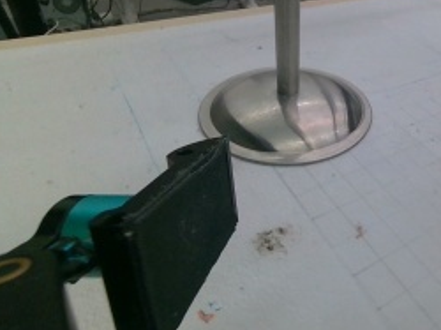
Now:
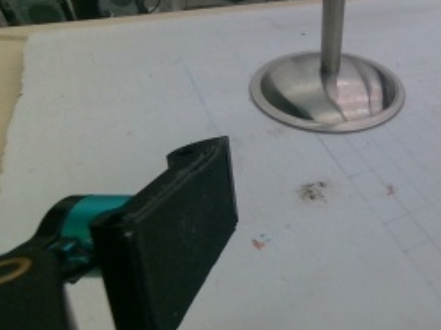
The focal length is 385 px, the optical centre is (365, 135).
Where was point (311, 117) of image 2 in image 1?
[270, 147]
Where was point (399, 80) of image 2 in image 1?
[365, 97]
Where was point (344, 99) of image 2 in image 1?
[307, 123]
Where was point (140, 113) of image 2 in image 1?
[66, 155]
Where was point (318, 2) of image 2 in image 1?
[273, 12]
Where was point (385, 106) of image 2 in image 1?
[351, 129]
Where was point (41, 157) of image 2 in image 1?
out of view
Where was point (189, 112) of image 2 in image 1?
[126, 149]
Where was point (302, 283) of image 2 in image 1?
out of view
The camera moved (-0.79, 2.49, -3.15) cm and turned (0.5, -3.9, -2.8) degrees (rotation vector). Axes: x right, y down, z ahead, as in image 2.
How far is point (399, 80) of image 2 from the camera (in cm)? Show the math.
Match in image 1: (365, 97)
Lens distortion: small
Corrected for the turn = (365, 97) rotated by (-0.5, 3.9, 2.8) degrees = (393, 101)
Shift in y = 101 - 80 = 21 px
Pixels from centre = 101 - 135 = -34 px
Depth = (focal length * move down - pixels from centre * move ahead) / shift = (385 * 2.49 - (-34) * (-3.15)) / 21 = (958.65 - 107.1) / 21 = 851.55 / 21 = 40.5 cm
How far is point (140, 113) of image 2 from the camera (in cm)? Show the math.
Match in image 1: (66, 155)
Lens distortion: small
Corrected for the turn = (66, 155) rotated by (-0.5, 3.9, 2.8) degrees = (105, 144)
Shift in x = 105 - 140 = -35 px
Pixels from centre = 105 - 365 = -260 px
Depth = (focal length * move right - pixels from centre * move ahead) / shift = (385 * (-0.79) - (-260) * (-3.15)) / (-35) = (-304.15 - 819) / (-35) = -1123.15 / (-35) = 32.1 cm
